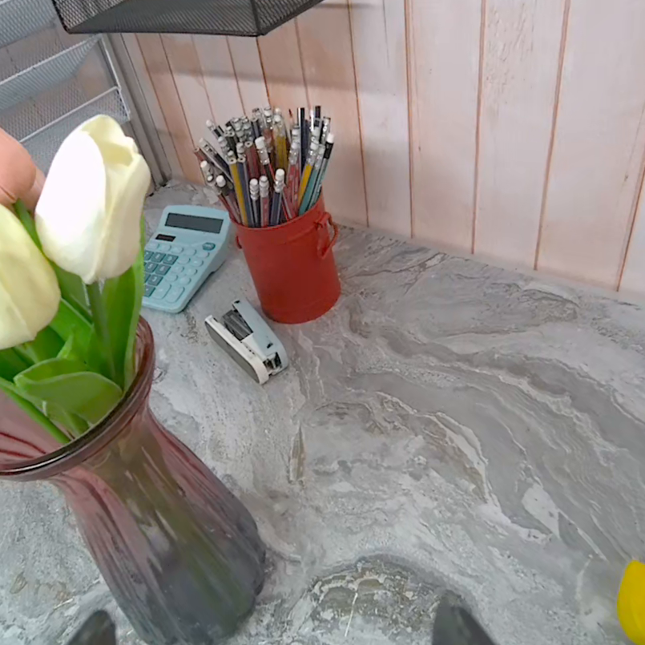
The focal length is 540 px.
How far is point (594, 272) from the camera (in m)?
0.524
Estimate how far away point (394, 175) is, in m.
0.631
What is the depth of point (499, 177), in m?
0.542
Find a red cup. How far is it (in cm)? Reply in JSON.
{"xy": [288, 268], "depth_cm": 53.0}
